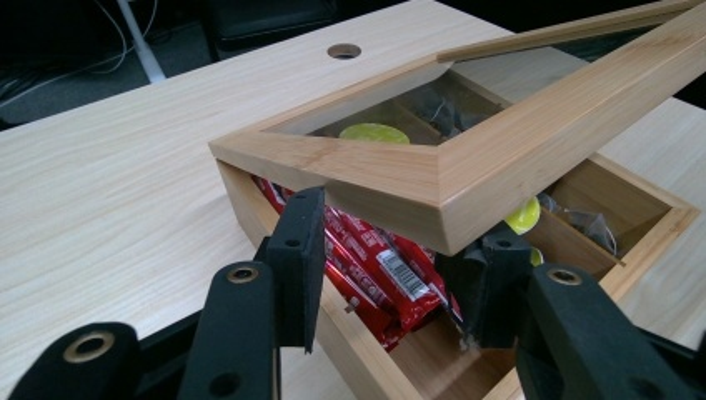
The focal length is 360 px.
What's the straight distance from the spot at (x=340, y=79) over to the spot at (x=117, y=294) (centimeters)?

34.6

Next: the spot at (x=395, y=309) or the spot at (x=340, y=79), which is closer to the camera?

spot at (x=395, y=309)

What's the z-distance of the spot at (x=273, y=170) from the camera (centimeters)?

17.6

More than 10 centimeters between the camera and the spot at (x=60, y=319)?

yes

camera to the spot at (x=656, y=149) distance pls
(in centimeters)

37.7

